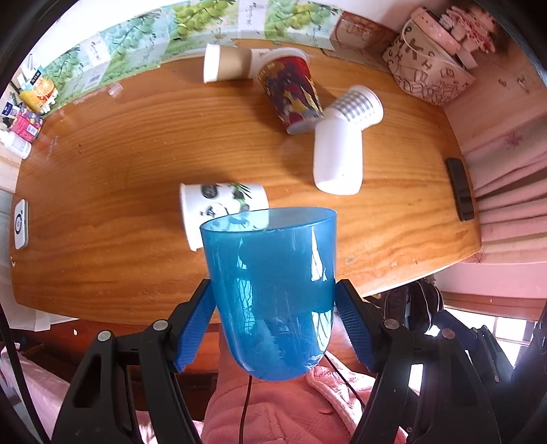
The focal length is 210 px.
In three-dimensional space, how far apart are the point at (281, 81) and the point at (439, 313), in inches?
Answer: 12.5 inches
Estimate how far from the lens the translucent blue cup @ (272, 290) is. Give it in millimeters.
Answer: 85 millimeters
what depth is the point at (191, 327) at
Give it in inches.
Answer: 3.1 inches
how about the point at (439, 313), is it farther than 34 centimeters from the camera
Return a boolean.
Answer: false
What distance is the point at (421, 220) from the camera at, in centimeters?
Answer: 30.8 centimeters
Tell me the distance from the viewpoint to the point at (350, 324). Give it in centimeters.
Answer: 8.9 centimeters
